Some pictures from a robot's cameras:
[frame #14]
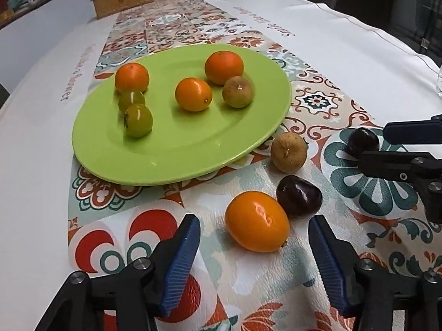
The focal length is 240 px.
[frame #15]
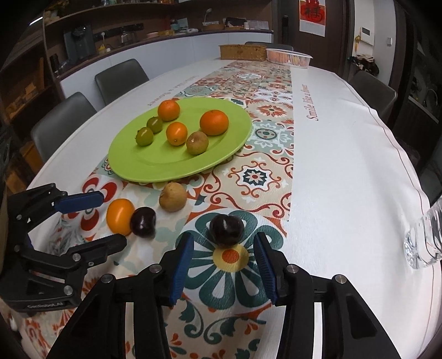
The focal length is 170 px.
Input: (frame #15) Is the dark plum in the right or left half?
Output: Left
